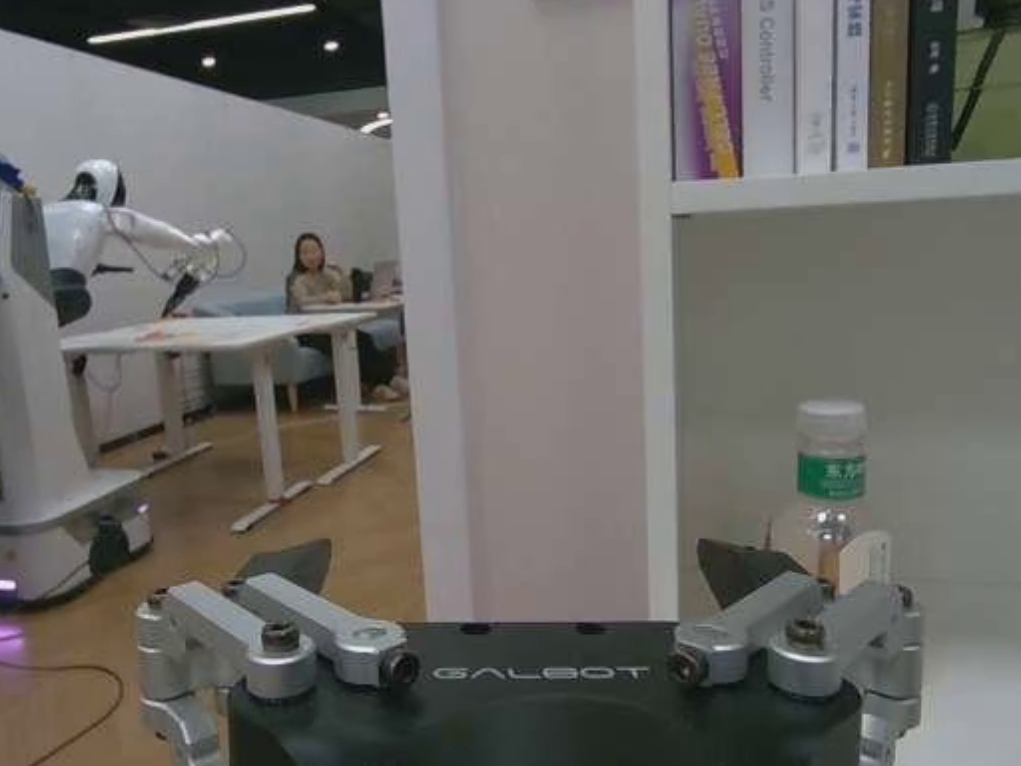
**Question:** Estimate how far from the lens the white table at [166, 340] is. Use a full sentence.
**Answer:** In this image, the depth of the white table at [166, 340] is roughly 322.0 centimetres.

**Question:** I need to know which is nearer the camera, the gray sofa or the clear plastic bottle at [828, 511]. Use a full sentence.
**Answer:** In the comparison between the gray sofa and the clear plastic bottle at [828, 511], the closer to the camera is the clear plastic bottle.

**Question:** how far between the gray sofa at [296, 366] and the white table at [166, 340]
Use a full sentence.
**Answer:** The estimated distance from the white table at [166, 340] to the gray sofa at [296, 366] is 193.7 centimetres.

